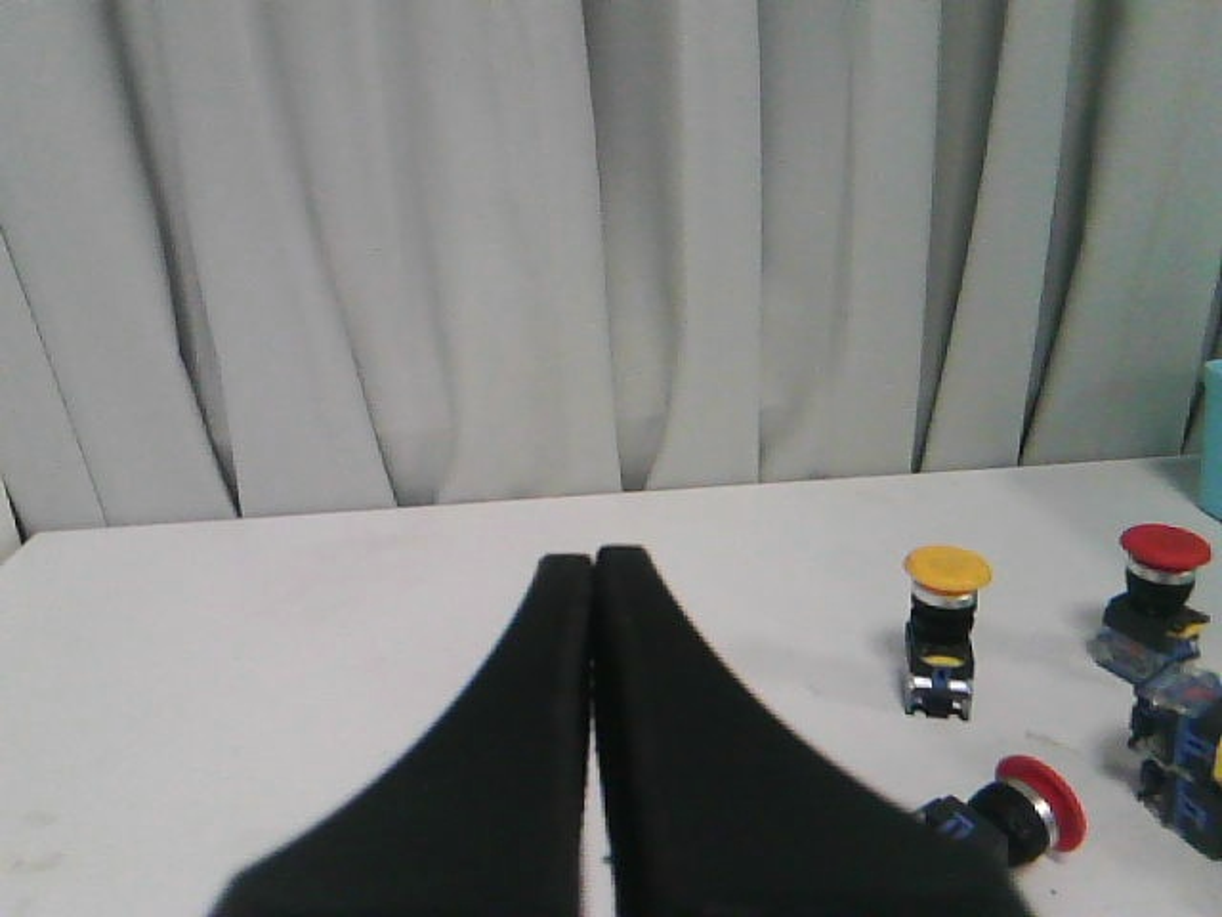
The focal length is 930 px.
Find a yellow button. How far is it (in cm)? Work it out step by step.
Pixel: (951, 572)
Endpoints: (905, 569), (990, 569)
Span in the image = 990 − 905 = 85 px
True span ≈ 3.7 cm
Distance = focal length × true span / span in the image = 930 × 3.7 / 85 = 40.5 cm
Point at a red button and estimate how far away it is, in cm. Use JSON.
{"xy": [1169, 549], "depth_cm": 44.4}
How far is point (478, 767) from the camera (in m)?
0.074
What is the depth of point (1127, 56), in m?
0.596
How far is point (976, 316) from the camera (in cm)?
65.5
